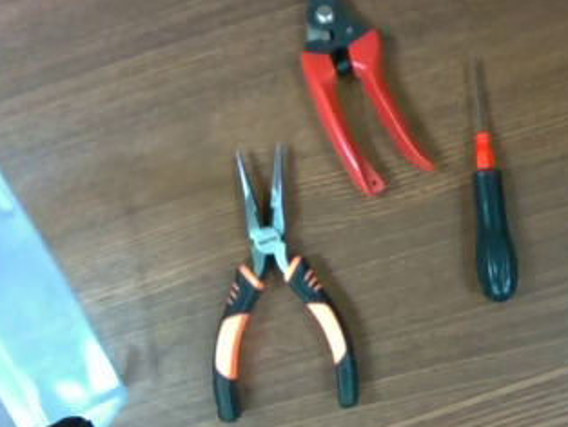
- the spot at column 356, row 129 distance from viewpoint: 36.7 centimetres
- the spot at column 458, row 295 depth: 33.7 centimetres
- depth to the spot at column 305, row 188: 36.7 centimetres
